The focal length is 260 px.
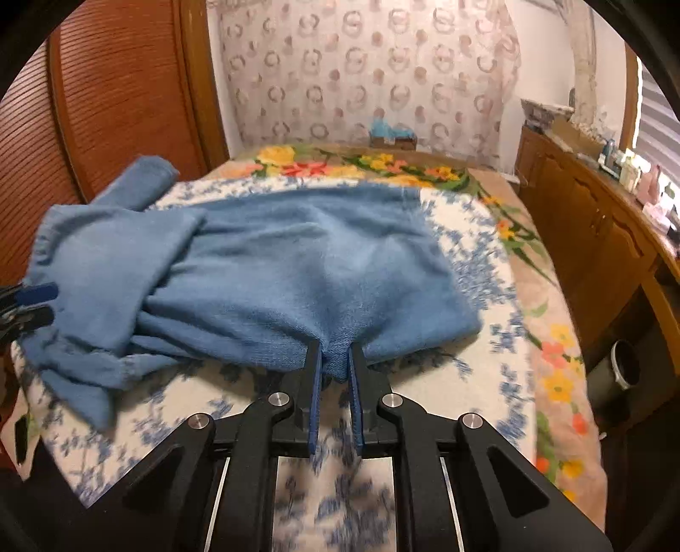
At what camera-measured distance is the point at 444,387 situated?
14.9cm

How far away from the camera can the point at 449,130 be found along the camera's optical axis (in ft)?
5.189

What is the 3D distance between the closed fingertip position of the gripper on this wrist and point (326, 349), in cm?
0.6

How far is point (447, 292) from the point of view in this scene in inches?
6.74

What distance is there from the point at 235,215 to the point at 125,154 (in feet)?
3.182

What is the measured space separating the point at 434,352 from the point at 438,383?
24 mm

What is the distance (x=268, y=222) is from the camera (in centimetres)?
27.4

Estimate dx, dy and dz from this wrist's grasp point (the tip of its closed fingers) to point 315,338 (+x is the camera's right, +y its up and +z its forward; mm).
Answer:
(-10, 7, 8)

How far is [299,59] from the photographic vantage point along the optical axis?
1444 mm

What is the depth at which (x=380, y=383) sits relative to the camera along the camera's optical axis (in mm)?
90

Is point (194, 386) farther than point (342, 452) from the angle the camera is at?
Yes

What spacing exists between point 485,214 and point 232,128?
239.6 cm

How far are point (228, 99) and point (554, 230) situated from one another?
264.8cm

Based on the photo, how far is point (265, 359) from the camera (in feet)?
0.461

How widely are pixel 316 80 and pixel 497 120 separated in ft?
4.579

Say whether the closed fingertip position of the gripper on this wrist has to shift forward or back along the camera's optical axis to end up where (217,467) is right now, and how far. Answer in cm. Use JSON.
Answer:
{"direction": "back", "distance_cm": 7.2}

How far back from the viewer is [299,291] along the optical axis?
0.167 metres

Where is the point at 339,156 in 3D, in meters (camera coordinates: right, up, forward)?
(0.038, 0.625, 1.208)

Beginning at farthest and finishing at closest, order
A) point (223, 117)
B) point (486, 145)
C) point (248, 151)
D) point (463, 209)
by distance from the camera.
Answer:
point (223, 117), point (486, 145), point (248, 151), point (463, 209)

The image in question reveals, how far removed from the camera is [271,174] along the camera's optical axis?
3.628ft

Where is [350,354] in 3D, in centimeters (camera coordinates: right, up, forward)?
(0.8, -3.2, 11.5)

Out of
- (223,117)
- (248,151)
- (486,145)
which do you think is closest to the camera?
(248,151)

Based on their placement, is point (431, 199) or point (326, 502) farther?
point (431, 199)

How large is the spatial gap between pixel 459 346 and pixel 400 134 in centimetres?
187.5

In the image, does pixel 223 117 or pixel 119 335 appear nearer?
pixel 119 335

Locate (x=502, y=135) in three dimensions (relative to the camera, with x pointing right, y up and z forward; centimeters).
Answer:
(131.3, 112.9, 147.1)

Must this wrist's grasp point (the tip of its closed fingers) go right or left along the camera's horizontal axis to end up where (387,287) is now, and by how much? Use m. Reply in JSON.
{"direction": "right", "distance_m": 0.033}
